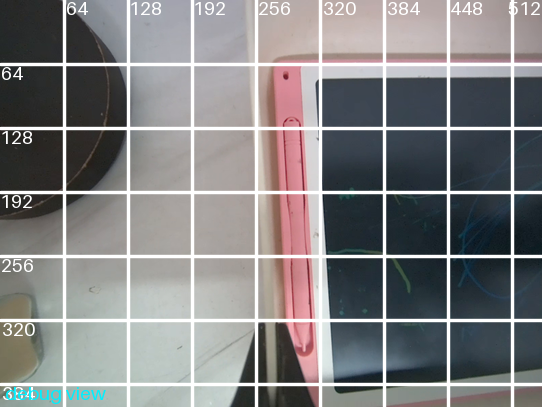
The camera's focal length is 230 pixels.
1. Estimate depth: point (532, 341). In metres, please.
0.131 meters
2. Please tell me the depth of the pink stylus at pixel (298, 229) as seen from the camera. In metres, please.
0.120 meters
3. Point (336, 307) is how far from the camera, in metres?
0.120 meters
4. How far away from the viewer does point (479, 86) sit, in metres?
0.135 meters
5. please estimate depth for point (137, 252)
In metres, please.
0.131 meters
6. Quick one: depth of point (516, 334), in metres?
0.131 meters
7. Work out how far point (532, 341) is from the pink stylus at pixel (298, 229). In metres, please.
0.147 meters
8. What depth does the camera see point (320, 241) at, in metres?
0.121 meters
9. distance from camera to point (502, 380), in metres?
0.129 meters
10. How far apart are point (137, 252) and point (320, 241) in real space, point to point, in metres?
0.105 meters
